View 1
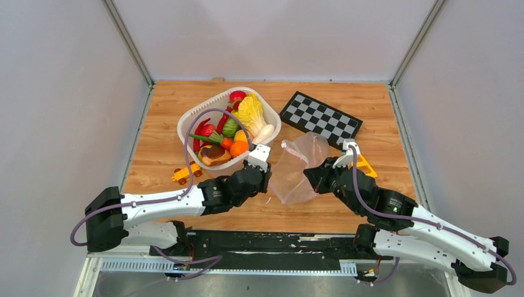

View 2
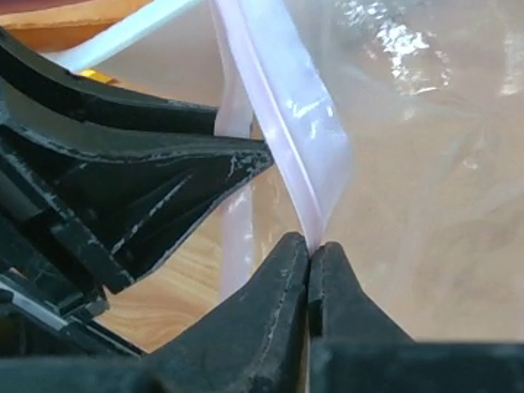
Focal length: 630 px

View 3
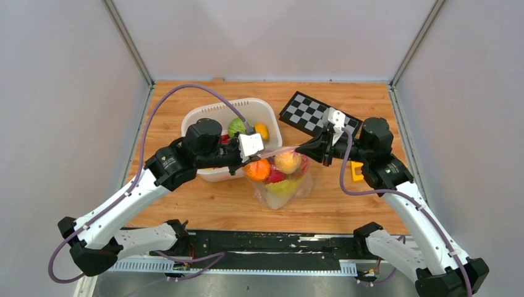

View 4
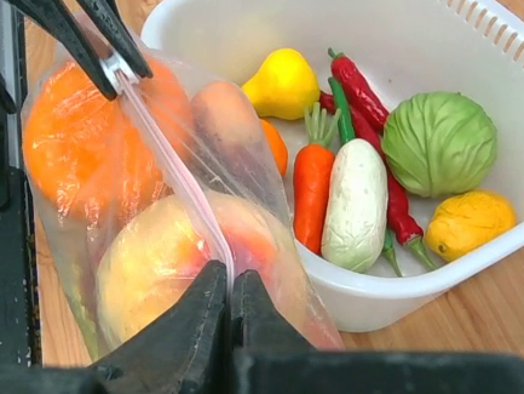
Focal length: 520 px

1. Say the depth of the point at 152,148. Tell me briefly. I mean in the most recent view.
About 0.19 m.
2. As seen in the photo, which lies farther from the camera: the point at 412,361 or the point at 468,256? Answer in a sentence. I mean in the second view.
The point at 468,256, it's more distant.
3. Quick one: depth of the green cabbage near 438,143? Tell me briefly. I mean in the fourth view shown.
Around 0.44 m.
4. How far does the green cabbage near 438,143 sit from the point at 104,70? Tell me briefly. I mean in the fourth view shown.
About 0.32 m apart.
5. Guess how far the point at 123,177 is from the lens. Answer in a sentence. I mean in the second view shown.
It's roughly 0.24 m from the lens.
